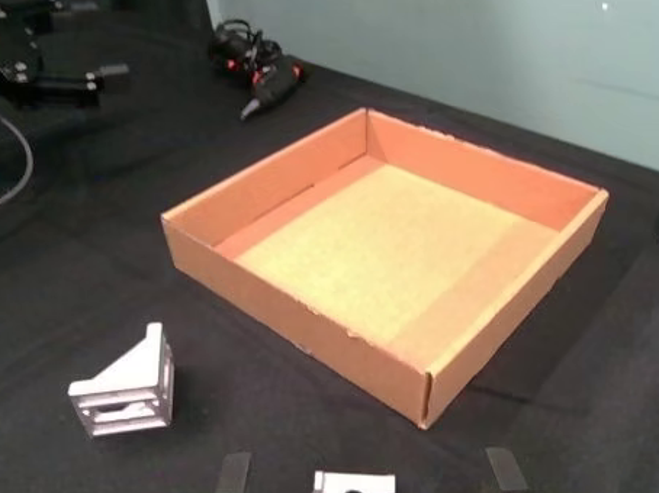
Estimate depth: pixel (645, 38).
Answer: About 66.0 centimeters.
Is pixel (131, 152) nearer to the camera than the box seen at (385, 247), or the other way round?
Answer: The box seen at (385, 247).
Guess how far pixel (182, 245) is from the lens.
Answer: About 35.0 centimeters.
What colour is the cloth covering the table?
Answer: The cloth is black.
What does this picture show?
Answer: It shows an empty, shallow cardboard box on a dark cloth, with a silvery angled bracket-like piece in front to the left, a black and red object behind it, and a pale wall in the background.
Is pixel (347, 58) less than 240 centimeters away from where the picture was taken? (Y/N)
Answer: Y.
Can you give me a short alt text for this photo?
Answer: A shallow, open cardboard box on a dark surface with a metal bracket-like piece nearby.
